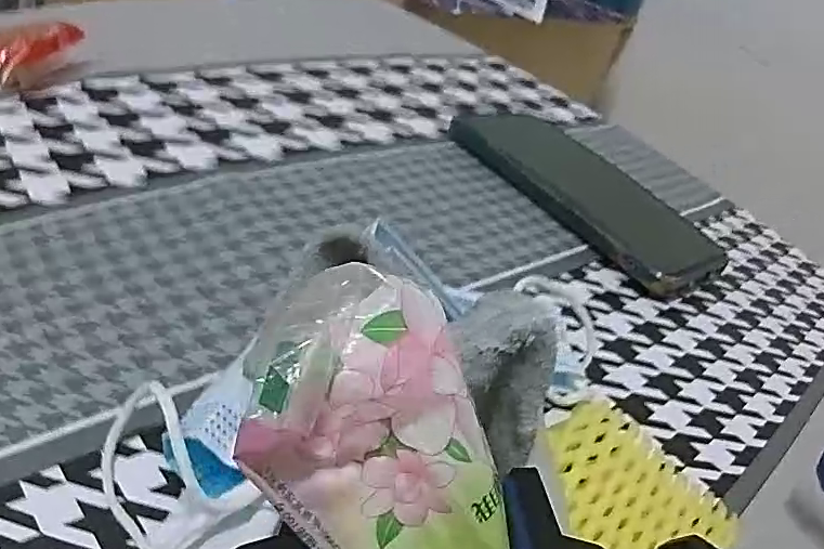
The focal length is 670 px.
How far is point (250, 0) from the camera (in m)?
0.52
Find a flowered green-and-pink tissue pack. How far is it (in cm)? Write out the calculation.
Pixel: (360, 439)
Edges: (279, 510), (486, 440)
Span in the image = √((486 − 279)² + (510 − 440)²) = 219 px
True span ≈ 3.5 cm
Distance from the camera = focal length × true span ÷ span in the image = 670 × 3.5 ÷ 219 = 10.7 cm
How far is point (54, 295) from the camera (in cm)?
20.2
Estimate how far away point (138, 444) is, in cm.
16.9
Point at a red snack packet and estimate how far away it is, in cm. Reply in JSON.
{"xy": [17, 57], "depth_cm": 29.4}
